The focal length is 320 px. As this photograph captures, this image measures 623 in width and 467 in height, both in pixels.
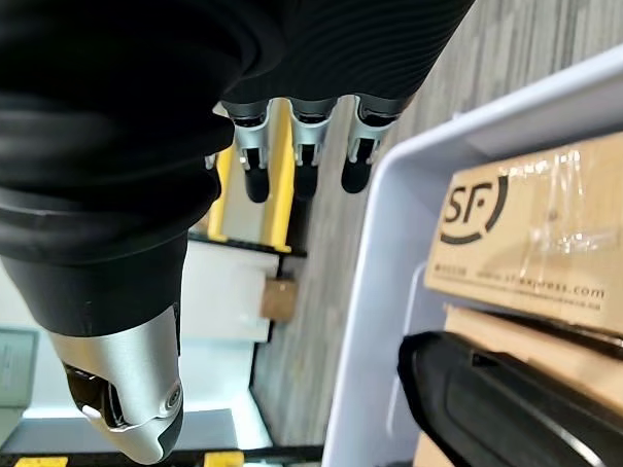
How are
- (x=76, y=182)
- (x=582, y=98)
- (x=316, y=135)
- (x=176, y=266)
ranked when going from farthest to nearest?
(x=582, y=98) → (x=316, y=135) → (x=176, y=266) → (x=76, y=182)

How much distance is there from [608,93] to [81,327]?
1.036 ft

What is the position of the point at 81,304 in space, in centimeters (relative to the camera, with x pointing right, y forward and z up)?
(-4.4, 5.9, -1.4)

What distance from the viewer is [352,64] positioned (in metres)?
0.083

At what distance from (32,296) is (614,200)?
0.336 metres

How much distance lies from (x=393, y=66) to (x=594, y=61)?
218mm

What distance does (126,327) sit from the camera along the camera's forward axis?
2.60 inches

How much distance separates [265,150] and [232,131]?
0.335 ft

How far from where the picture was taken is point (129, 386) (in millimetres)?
73

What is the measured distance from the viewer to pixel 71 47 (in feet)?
0.130

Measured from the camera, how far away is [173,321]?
0.076 meters

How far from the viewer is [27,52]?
3.8 centimetres

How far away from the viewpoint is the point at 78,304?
0.193 feet

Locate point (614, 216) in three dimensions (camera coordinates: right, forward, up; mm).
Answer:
(218, 250, 12)

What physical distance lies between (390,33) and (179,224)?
0.199ft

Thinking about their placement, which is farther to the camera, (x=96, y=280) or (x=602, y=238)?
(x=602, y=238)

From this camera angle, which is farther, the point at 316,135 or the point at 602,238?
the point at 602,238

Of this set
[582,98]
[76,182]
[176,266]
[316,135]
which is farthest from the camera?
[582,98]

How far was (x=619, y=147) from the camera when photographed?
252 mm

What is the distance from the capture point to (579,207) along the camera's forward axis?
0.272 metres

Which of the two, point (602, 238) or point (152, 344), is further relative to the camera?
point (602, 238)

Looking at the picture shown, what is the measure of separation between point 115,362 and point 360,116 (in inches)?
4.70

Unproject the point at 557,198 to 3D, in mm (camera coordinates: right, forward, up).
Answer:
(204, 287, 29)
